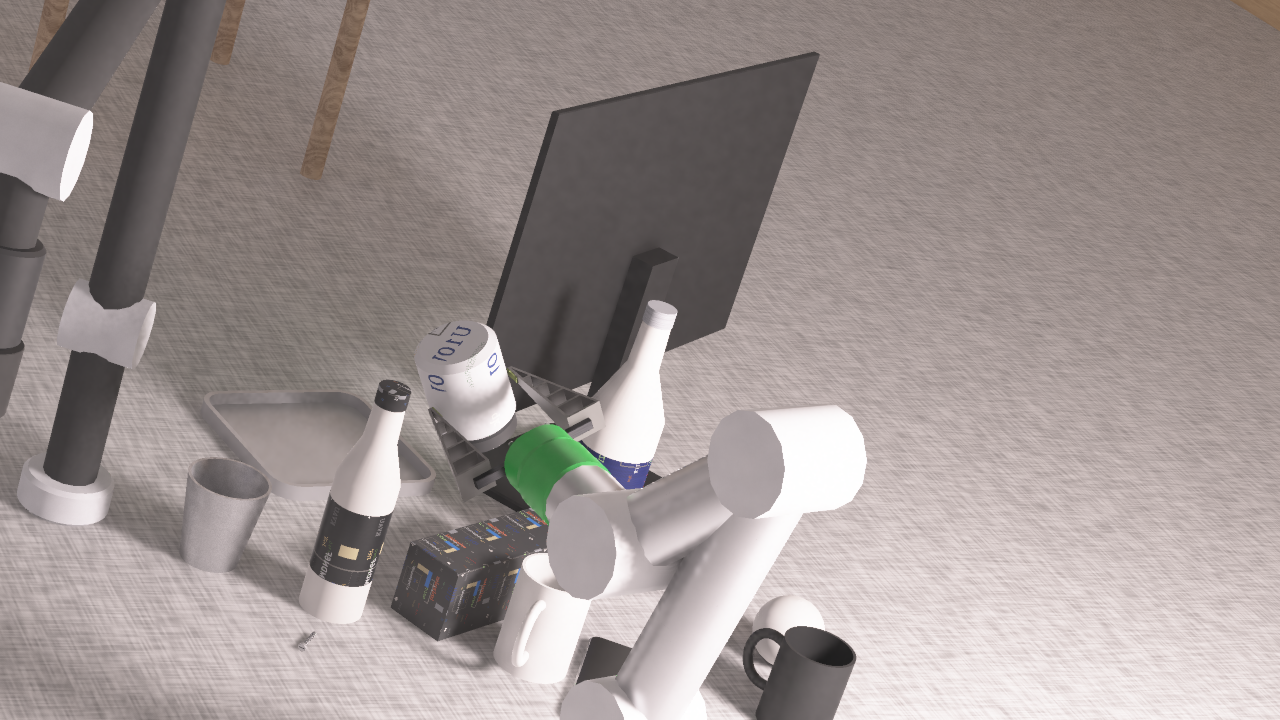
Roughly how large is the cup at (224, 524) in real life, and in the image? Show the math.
Physical size ~ 10.7 cm
Endpoints: (219, 572), (231, 459)
Size in pixels = sqrt((231 - 219)**2 + (572 - 459)**2) = 114 px
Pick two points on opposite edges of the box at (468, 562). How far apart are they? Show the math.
Physical size ~ 9.4 cm
Endpoints: (459, 528), (486, 624)
Size in pixels = sqrt((486 - 459)**2 + (624 - 528)**2) = 100 px
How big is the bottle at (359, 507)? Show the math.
Physical size ~ 23.8 cm
Endpoints: (326, 621), (397, 381)
Size in pixels = sqrt((397 - 326)**2 + (621 - 381)**2) = 250 px
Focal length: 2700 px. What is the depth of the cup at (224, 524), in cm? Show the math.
Distance = focal length * physical size / size in pixels = 2700 * 10.7 / 114 = 253.4 cm
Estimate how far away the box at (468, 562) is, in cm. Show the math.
Distance = focal length * physical size / size in pixels = 2700 * 9.4 / 100 = 253.8 cm
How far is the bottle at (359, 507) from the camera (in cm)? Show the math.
Distance = focal length * physical size / size in pixels = 2700 * 23.8 / 250 = 257.0 cm
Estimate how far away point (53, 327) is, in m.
2.849
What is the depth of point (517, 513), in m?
2.617
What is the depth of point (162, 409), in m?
2.754
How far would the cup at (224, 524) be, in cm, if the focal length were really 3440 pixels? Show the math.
Distance = focal length * physical size / size in pixels = 3440 * 10.7 / 114 = 322.9 cm
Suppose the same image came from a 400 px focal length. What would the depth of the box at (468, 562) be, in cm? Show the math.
Distance = focal length * physical size / size in pixels = 400 * 9.4 / 100 = 37.6 cm
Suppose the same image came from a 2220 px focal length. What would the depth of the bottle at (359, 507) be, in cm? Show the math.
Distance = focal length * physical size / size in pixels = 2220 * 23.8 / 250 = 211.3 cm
